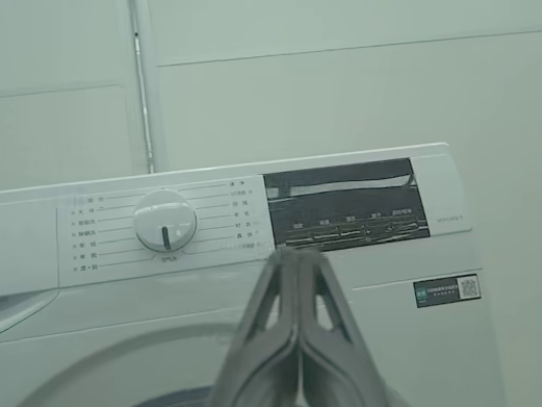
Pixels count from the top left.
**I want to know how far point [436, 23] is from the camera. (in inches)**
35.8 inches

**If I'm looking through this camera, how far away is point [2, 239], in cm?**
39.7 centimeters

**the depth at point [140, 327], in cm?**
40.8 centimeters

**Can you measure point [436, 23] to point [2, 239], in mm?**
801 millimeters

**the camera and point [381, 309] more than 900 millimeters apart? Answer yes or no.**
no

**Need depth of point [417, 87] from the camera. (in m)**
0.923 meters

